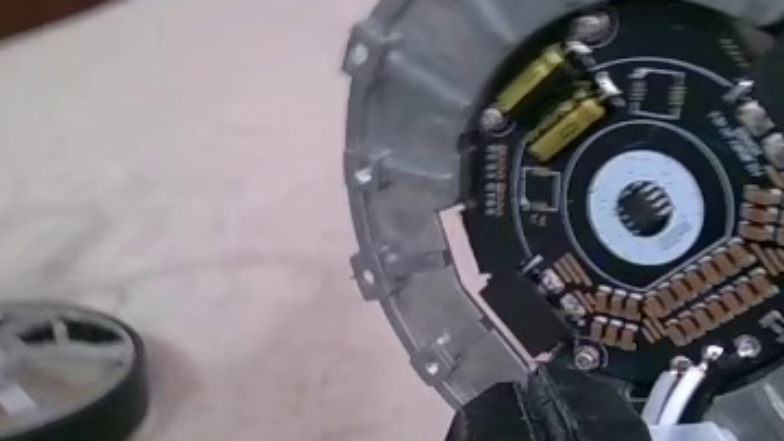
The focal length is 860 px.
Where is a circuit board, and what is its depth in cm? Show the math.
Location: (661, 213)
Endpoints: (636, 385), (681, 3)
Size in the image = sqrt((681 - 636)^2 + (385 - 3)^2) = 385 px
Physical size ≈ 4.9 cm
Depth = focal length * physical size / size in the image = 860 * 4.9 / 385 = 10.9 cm
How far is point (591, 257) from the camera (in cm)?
11.5
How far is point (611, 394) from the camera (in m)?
0.094
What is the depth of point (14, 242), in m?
0.305
